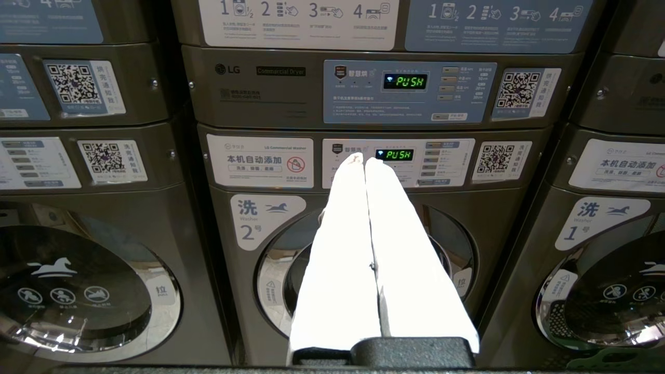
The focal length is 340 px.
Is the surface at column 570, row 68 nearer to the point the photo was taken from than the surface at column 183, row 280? yes
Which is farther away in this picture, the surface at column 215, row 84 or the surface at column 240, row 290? the surface at column 240, row 290
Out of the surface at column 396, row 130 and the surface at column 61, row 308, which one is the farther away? the surface at column 61, row 308
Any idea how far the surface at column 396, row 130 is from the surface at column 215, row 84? 0.310 meters
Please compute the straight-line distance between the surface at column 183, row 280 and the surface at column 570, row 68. 0.893 meters
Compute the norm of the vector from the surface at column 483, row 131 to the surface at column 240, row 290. 0.649 meters
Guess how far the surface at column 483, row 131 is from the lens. 0.614 meters
